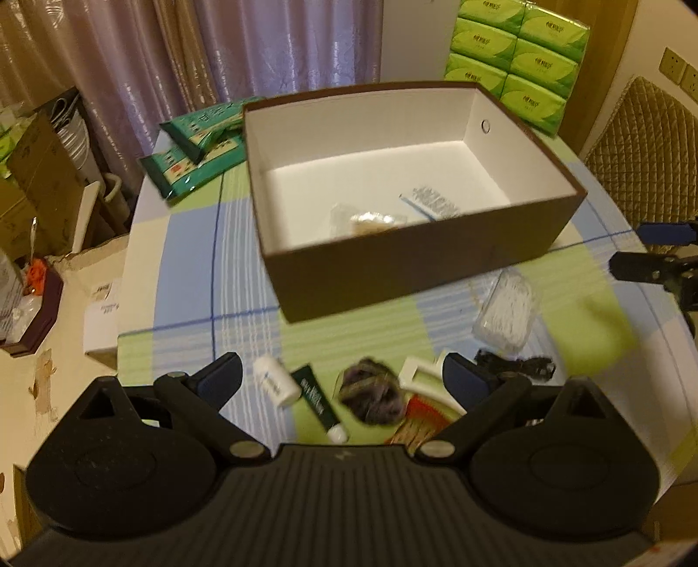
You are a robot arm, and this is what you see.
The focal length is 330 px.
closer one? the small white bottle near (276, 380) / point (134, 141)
small white bottle near (276, 380)
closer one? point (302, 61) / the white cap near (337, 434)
white cap near (337, 434)
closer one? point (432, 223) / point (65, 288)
point (432, 223)
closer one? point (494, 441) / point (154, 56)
point (494, 441)
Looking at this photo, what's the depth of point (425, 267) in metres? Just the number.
0.302
